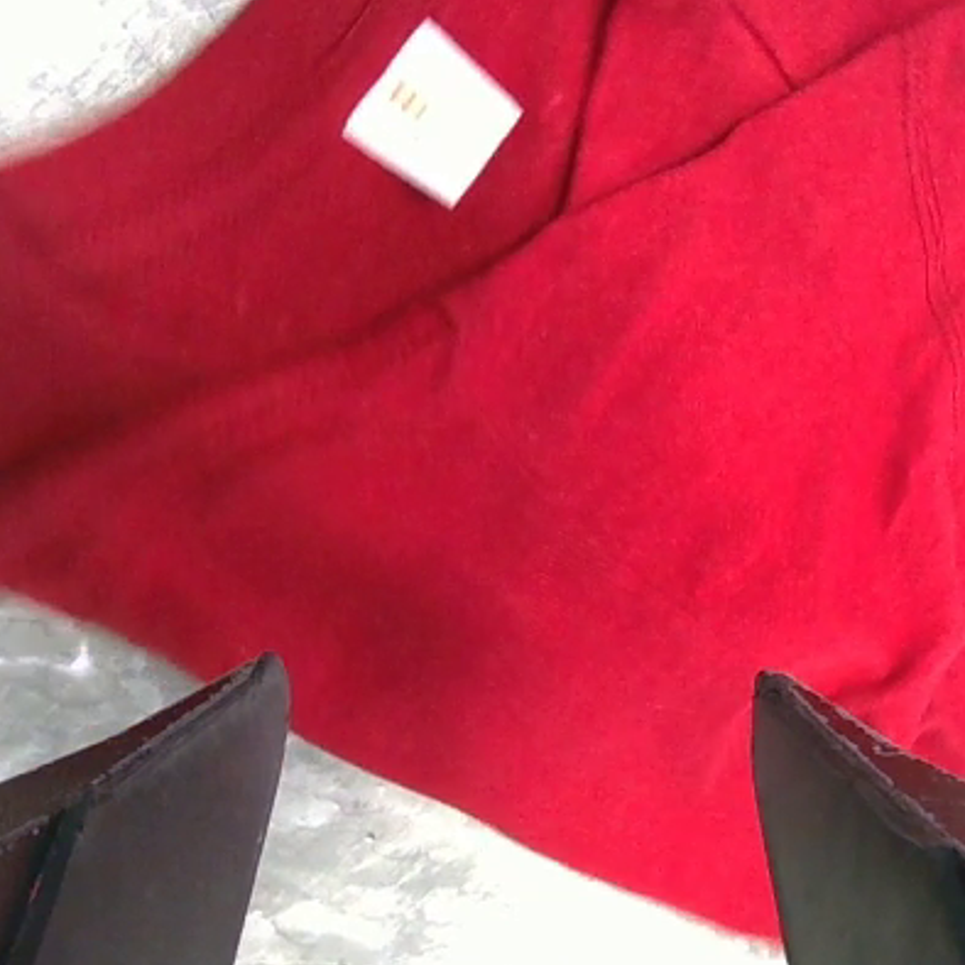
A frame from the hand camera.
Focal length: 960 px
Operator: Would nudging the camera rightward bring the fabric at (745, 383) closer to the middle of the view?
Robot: yes
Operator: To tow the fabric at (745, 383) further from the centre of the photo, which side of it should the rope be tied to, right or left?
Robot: right
